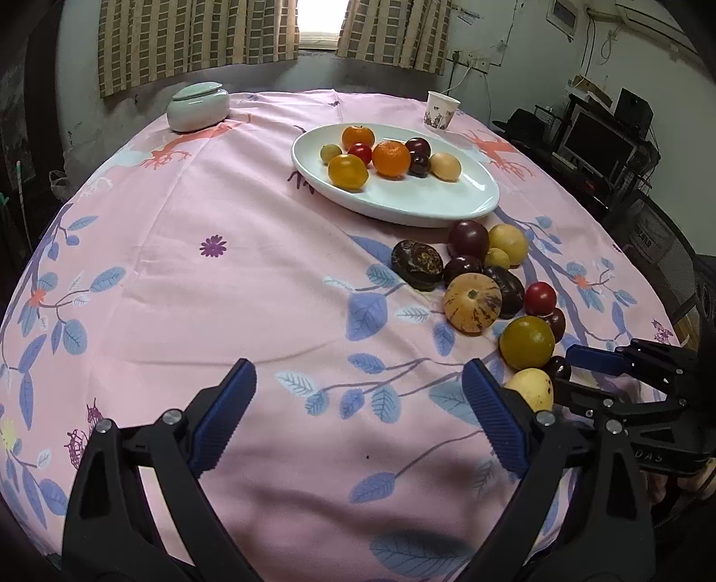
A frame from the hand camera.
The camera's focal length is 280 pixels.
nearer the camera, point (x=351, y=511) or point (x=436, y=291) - Point (x=351, y=511)
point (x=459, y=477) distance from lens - 10.9 cm
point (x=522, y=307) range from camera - 19.2 cm
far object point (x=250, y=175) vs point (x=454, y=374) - Point (x=250, y=175)
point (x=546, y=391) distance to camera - 12.5 cm
